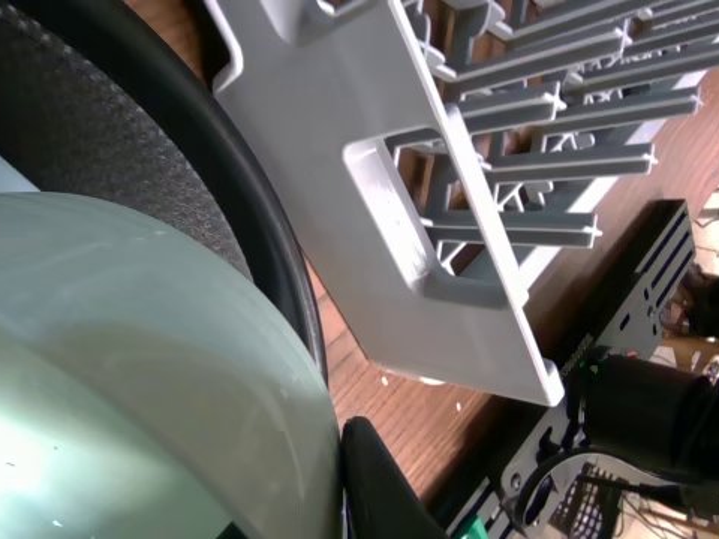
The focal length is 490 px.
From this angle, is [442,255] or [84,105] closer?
[84,105]

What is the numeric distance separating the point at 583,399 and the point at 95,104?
32.5 cm

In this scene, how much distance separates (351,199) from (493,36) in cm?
16.9

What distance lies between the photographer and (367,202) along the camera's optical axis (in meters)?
0.164

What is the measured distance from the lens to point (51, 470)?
0.111 metres

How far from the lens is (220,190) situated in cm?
17.4

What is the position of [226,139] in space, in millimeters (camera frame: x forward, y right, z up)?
(166, -46, 45)

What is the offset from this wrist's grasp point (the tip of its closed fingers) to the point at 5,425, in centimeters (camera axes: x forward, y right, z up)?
(1.2, -7.6, -0.2)

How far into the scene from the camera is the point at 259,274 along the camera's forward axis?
18.5 centimetres

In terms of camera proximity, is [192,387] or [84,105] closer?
[192,387]

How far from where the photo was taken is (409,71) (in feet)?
0.395

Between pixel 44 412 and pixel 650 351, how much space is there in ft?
1.375

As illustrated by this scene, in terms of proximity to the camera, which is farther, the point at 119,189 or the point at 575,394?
the point at 575,394

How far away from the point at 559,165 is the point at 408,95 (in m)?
0.141

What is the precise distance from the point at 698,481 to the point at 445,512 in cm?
13.5

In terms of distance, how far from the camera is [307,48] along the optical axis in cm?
14.0

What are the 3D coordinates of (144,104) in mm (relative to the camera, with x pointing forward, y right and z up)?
(158, -72, 55)

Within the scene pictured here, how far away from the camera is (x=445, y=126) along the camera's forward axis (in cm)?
12.3

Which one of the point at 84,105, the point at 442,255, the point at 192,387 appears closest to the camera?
the point at 192,387

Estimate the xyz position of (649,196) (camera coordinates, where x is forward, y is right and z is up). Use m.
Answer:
(0.433, 0.249, 0.063)

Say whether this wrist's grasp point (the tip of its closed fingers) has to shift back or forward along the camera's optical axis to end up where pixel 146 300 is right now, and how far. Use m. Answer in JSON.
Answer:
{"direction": "back", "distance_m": 0.030}

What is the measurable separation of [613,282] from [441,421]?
19.2cm

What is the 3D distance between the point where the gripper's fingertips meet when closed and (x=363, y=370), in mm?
154

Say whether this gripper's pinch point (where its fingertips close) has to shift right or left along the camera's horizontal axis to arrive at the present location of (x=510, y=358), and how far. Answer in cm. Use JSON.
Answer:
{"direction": "right", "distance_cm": 5.7}

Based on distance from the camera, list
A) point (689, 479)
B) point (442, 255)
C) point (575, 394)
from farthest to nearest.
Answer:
1. point (575, 394)
2. point (689, 479)
3. point (442, 255)

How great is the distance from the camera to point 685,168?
0.473 meters

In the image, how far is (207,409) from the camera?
5.9 cm
